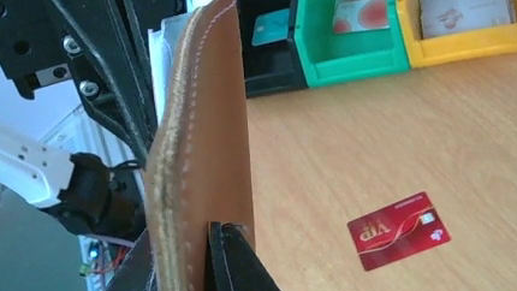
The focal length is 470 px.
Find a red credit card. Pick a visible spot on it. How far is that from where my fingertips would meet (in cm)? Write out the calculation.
Where the fingertips would meet: pixel (192, 250), depth ≈ 9.5 cm
Red credit card: pixel (406, 227), depth ≈ 45.9 cm
Forward = object depth - fingertip depth = 45.9 - 9.5 = 36.4 cm
Right of the fingertips ≈ 21.2 cm
Down from the fingertips ≈ 10.8 cm
Total distance = √(forward² + right² + down²) = √(36.4² + 21.2² + 10.8²) = 43.5 cm
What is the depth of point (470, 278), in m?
0.406
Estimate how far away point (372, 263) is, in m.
0.459
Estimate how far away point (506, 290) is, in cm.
38.8
